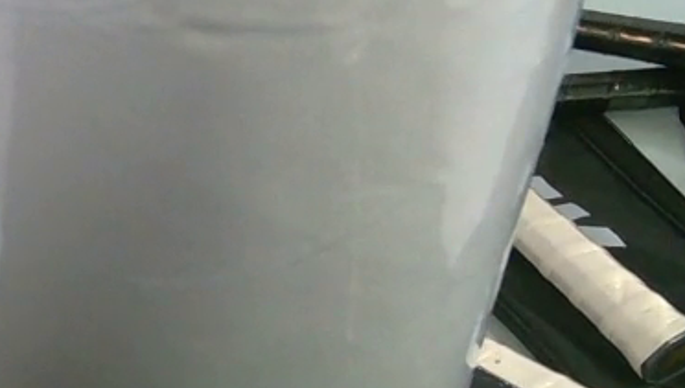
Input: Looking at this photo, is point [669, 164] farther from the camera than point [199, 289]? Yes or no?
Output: yes
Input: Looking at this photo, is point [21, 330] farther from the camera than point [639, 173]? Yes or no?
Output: no
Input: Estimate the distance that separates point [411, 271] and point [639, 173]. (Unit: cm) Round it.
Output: Close to 41 cm.
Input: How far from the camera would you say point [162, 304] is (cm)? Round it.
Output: Its depth is about 6 cm.
